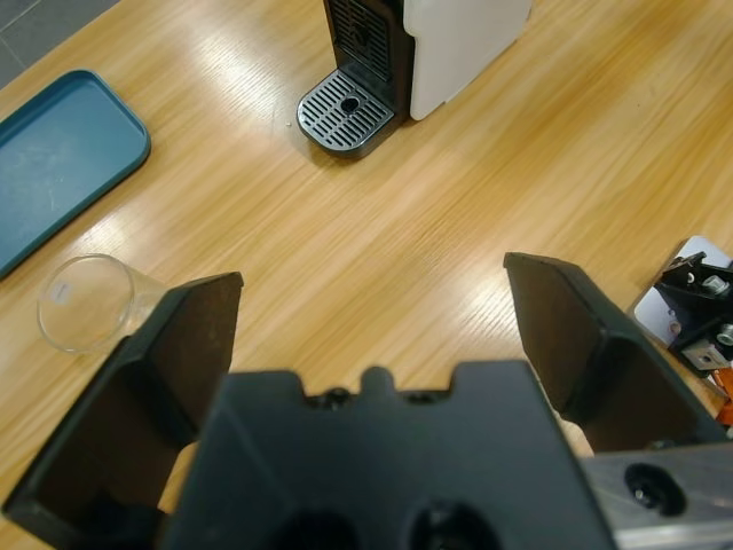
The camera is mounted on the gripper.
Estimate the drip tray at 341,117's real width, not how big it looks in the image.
86 millimetres
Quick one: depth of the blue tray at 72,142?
361 millimetres
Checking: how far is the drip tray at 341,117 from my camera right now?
334 millimetres
